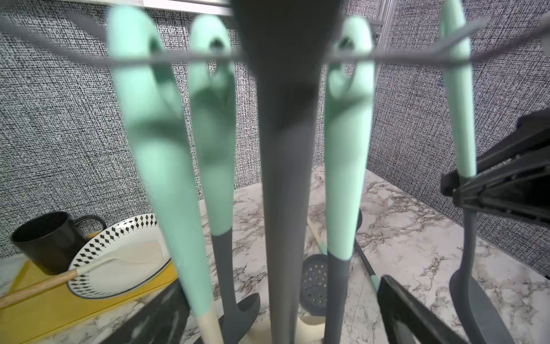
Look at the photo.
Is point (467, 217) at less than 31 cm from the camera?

Yes.

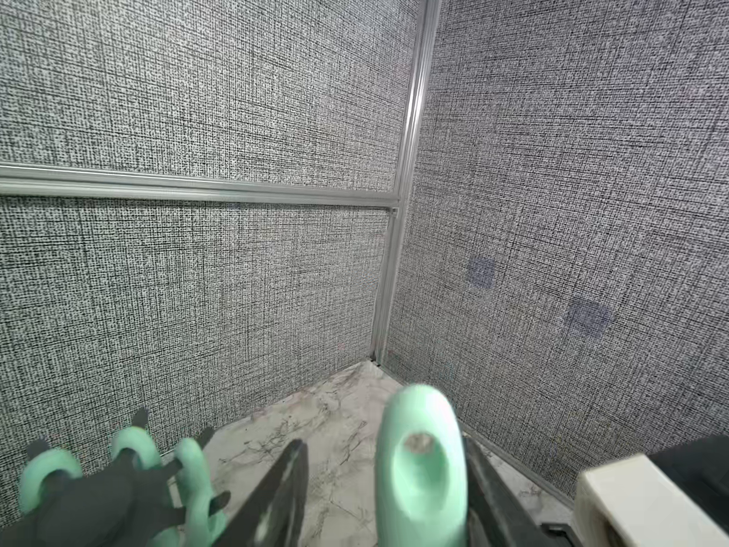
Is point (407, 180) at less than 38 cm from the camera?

No.

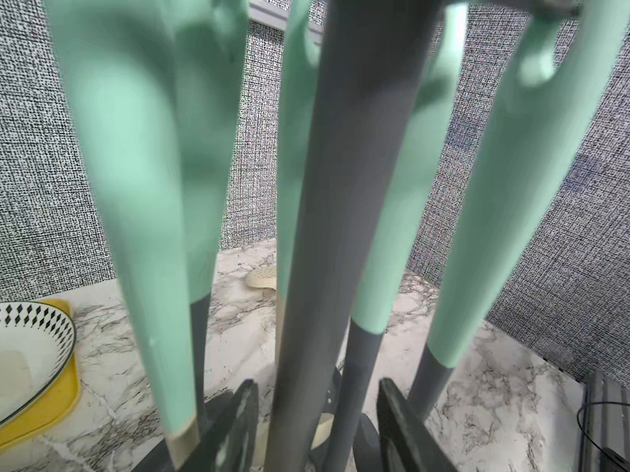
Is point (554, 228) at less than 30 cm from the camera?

No.

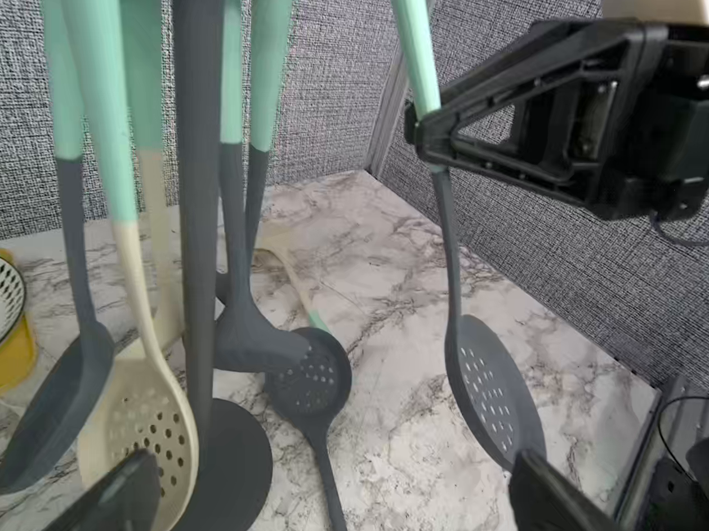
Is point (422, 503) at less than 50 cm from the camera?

Yes.

